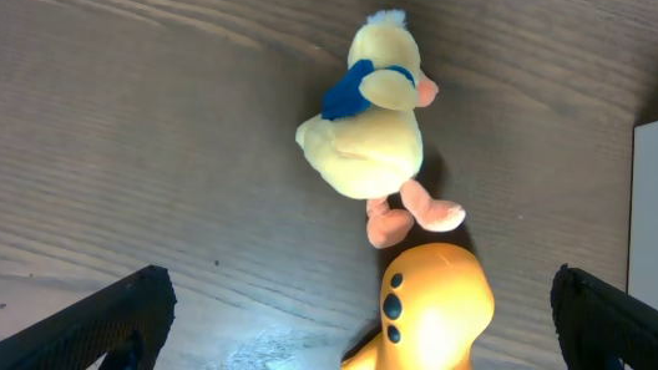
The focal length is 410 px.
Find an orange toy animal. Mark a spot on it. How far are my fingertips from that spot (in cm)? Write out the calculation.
Where the fingertips would meet: at (354, 289), depth ~ 9.5 cm
Orange toy animal: at (436, 295), depth ~ 21.9 cm
Forward = object depth - fingertip depth = 21.9 - 9.5 = 12.4 cm
Right of the fingertips ~ 4.4 cm
Down from the fingertips ~ 4.7 cm
Total distance = sqrt(forward**2 + right**2 + down**2) = sqrt(12.4**2 + 4.4**2 + 4.7**2) = 14.0 cm
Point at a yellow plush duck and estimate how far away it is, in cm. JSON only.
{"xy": [359, 140], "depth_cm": 22.8}
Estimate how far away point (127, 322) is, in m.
0.080
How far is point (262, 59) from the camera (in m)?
0.298
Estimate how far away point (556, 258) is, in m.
0.287
